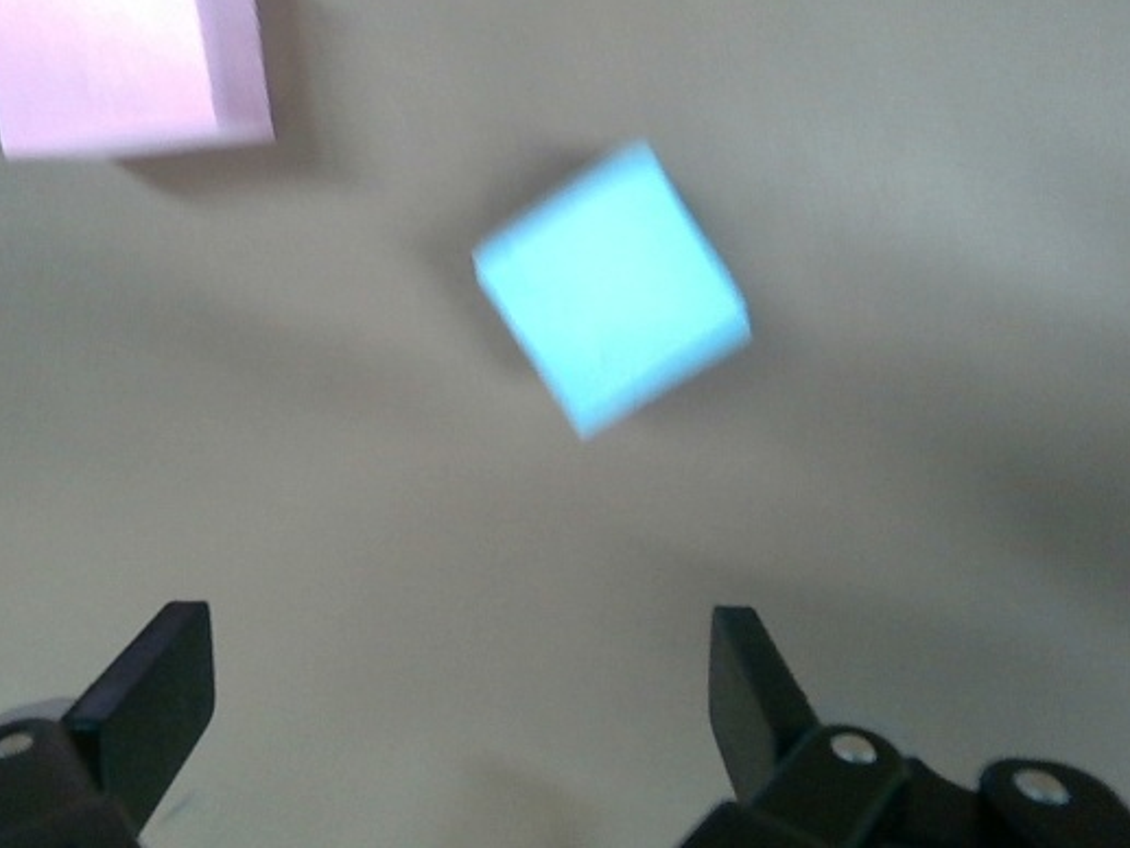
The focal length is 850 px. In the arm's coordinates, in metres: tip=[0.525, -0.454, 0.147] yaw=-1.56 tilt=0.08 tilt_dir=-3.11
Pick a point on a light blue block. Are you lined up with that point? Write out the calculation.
Light blue block: at (606, 280)
Where the gripper would land: (485, 431)
Offset right in the picture: about 0.038 m
Offset up in the picture: about 0.063 m
Picture right, in the arm's axes = (cos(yaw), sin(yaw)) = (cos(-1.56), sin(-1.56)) = (0.011, -1.000)
Picture up, in the arm's axes = (-sin(yaw), cos(yaw)) = (1.000, 0.011)
Move = offset right * picture right + offset up * picture up = 0.038 * (0.011, -1.000) + 0.063 * (1.000, 0.011) = (0.063, -0.037) m
New position = tip + move = (0.525, -0.454) + (0.063, -0.037) = (0.588, -0.491) m
Length of the move = sqrt(0.063^2 + (-0.037)^2) = 0.073 m
Lined up (within 0.02 m)? 0.073 >= 0.02, so no
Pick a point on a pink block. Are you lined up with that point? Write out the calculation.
Pink block: at (116, 18)
Where the gripper would land: (485, 431)
Offset right in the picture: about -0.095 m
Offset up in the picture: about 0.137 m
Picture right, in the arm's axes = (cos(yaw), sin(yaw)) = (cos(-1.56), sin(-1.56)) = (0.011, -1.000)
Picture up, in the arm's axes = (-sin(yaw), cos(yaw)) = (1.000, 0.011)
Move = offset right * picture right + offset up * picture up = -0.095 * (0.011, -1.000) + 0.137 * (1.000, 0.011) = (0.136, 0.097) m
New position = tip + move = (0.525, -0.454) + (0.136, 0.097) = (0.661, -0.357) m
Length of the move = sqrt(0.136^2 + 0.097^2) = 0.167 m
Lined up (within 0.02 m)? 0.167 >= 0.02, so no
